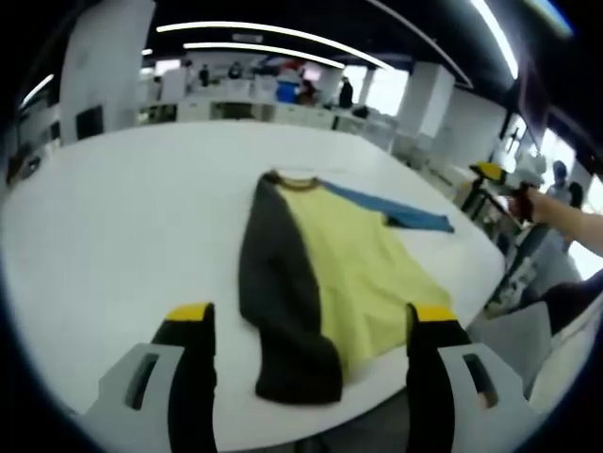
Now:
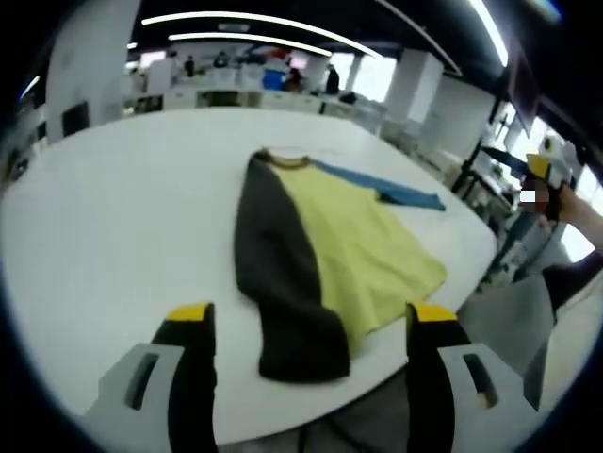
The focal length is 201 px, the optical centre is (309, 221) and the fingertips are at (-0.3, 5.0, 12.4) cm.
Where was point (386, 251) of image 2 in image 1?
[389, 278]
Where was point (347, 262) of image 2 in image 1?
[348, 291]
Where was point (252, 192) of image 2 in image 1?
[259, 216]
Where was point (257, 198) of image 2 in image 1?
[264, 221]
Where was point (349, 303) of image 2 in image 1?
[346, 334]
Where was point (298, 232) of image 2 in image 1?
[301, 260]
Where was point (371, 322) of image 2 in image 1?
[367, 352]
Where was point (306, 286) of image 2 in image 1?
[306, 318]
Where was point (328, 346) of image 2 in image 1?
[323, 374]
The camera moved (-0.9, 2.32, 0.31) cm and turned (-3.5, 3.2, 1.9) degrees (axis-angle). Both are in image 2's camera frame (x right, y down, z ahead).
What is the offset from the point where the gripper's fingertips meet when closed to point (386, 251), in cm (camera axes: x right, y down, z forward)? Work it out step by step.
Match in image 1: (389, 278)
Lens distortion: too large to triangulate
Depth: about 31.5 cm
Right of the camera: about 13.0 cm
Down from the camera: about 5.1 cm
Offset = (right, down, depth) - fingertips = (13.0, 5.1, 31.5) - (-0.3, 5.0, 12.4) = (13.3, 0.1, 19.1) cm
Would closing now pinch that exact spot? no
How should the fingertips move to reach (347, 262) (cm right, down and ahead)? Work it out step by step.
Match in image 1: (348, 291)
Lens distortion: too large to triangulate
Depth: about 26.0 cm
Right of the camera: about 5.1 cm
Down from the camera: about 5.5 cm
Offset = (right, down, depth) - fingertips = (5.1, 5.5, 26.0) - (-0.3, 5.0, 12.4) = (5.4, 0.5, 13.6) cm
Would closing now pinch that exact spot? no
